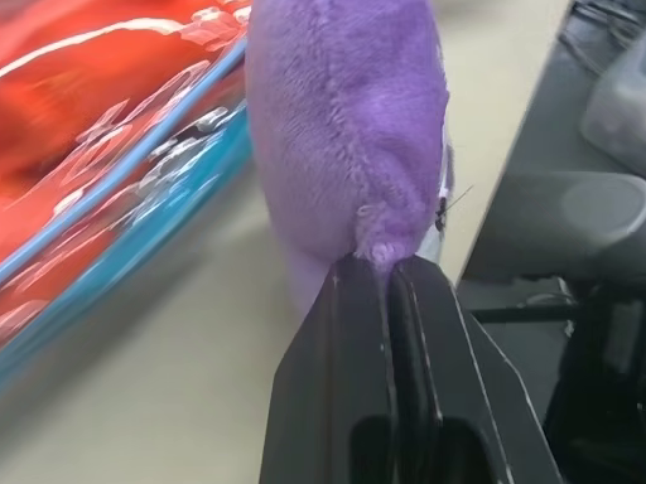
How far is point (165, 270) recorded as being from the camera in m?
0.18

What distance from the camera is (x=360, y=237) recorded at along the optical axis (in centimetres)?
8.9

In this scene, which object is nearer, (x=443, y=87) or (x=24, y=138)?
(x=443, y=87)

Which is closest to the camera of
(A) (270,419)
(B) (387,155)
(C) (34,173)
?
(A) (270,419)

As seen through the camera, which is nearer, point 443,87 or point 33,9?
point 443,87

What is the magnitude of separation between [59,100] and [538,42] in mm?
241

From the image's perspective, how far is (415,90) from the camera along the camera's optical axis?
9.2cm

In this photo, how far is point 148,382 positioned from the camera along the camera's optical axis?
6.53 inches

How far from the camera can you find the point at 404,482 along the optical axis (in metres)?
0.07

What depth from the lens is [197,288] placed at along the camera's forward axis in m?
0.18

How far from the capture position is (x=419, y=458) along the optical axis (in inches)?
2.46

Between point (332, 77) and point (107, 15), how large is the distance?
139 millimetres

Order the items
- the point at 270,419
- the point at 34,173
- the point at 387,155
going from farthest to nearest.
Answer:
the point at 34,173 > the point at 387,155 > the point at 270,419

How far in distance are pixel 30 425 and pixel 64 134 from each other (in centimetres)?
9.3

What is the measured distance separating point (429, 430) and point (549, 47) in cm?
27.3

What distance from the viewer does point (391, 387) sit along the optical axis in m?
0.06

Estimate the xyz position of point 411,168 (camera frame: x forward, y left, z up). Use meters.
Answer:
(0.092, -0.017, 0.014)

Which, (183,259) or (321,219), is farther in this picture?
(183,259)

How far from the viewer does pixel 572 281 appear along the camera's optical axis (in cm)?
37.5

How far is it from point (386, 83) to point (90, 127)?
11.9cm

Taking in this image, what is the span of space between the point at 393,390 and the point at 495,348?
0.02 meters

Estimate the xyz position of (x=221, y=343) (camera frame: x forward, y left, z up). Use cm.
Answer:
(17.5, 3.5, -3.6)

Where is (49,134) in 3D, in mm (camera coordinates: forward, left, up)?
(164, 89, 35)
